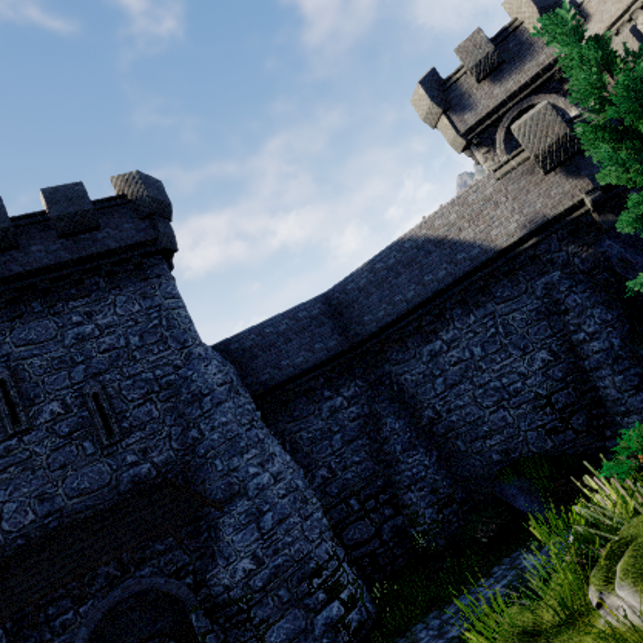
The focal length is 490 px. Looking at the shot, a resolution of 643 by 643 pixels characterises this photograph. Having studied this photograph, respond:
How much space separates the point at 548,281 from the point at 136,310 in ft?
46.8

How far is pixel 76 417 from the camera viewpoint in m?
15.7

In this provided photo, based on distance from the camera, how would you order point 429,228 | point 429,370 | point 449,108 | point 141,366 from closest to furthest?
point 141,366
point 429,228
point 429,370
point 449,108

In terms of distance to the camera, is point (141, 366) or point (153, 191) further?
point (153, 191)

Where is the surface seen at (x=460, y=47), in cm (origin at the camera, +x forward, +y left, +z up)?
(2016, -600, 1187)

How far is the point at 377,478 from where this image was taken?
19.7m

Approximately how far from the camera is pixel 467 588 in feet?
46.0

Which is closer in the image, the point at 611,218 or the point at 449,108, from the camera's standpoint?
the point at 611,218

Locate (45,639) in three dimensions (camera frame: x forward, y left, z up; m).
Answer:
(13.66, 7.05, -8.08)

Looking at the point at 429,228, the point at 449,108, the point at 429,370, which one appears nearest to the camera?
the point at 429,228

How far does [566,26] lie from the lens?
11.1 metres

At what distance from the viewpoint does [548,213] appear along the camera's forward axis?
15.9 m

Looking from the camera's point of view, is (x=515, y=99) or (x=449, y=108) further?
(x=449, y=108)

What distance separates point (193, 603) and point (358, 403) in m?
8.88

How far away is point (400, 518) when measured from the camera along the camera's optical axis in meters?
19.4

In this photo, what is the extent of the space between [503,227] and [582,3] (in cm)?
2756

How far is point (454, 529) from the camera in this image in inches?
705

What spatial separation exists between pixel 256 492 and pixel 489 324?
387 inches

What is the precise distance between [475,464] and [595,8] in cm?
3266

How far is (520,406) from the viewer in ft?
57.7

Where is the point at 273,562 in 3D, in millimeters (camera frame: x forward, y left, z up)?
(15051, 1352, -6926)

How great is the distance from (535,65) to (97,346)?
19.8 m

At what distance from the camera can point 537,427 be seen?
1736 centimetres
